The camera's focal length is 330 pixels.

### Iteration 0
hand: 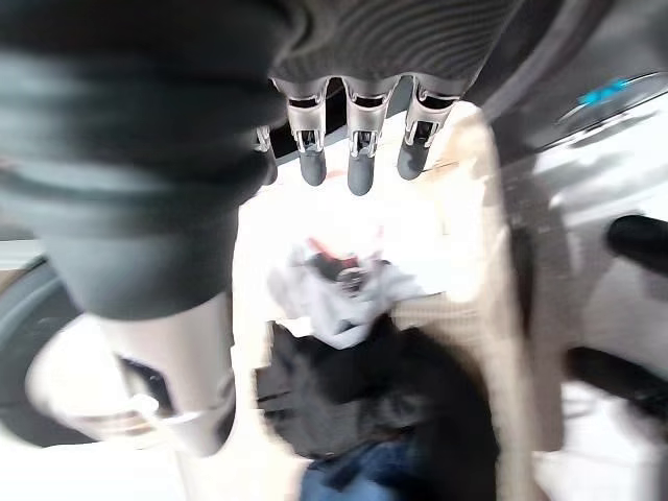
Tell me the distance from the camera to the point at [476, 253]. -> 29.1 cm
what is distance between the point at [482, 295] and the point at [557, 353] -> 42.0 cm

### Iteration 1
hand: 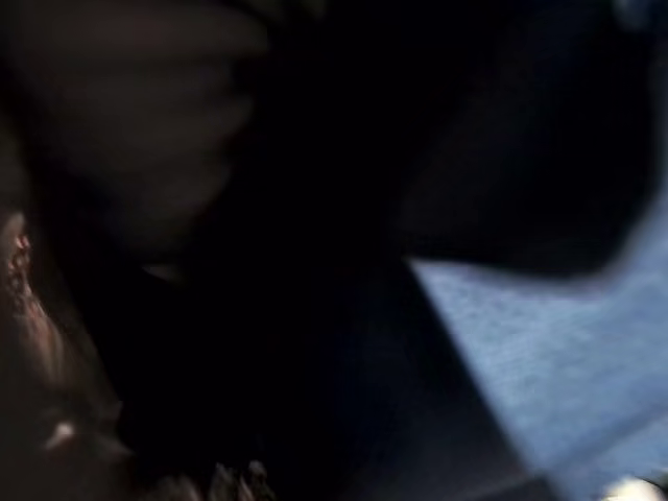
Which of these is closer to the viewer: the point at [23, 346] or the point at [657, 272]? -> The point at [657, 272]
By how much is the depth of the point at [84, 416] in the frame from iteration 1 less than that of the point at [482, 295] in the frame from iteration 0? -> 20.0 cm
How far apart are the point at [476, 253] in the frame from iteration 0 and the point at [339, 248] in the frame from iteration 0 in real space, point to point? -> 13.2 cm
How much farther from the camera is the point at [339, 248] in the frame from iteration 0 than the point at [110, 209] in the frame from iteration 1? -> 24.2 cm
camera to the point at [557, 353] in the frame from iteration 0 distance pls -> 58.6 cm
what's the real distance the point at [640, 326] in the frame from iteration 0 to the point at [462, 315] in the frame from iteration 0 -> 43.7 cm
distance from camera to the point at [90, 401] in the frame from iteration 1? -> 9.9 cm
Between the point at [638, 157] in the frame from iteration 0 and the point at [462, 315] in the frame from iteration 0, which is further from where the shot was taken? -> The point at [638, 157] in the frame from iteration 0
